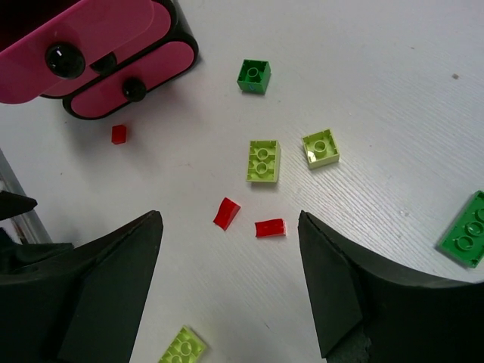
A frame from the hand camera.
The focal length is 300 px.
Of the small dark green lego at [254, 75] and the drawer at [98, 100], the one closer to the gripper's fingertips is the small dark green lego.
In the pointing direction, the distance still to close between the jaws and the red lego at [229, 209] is four inches.
